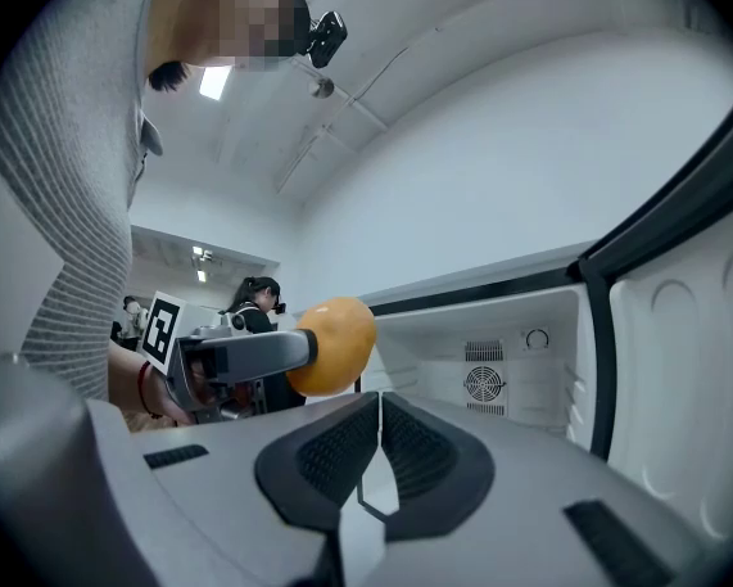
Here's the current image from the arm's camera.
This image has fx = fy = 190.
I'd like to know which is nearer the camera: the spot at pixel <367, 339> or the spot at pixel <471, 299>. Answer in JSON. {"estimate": "spot at pixel <367, 339>"}
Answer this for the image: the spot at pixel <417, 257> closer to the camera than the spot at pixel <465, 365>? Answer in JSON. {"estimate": false}
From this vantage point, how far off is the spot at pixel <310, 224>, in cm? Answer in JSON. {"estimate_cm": 270.0}
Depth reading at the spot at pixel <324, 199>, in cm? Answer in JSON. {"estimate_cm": 254.4}
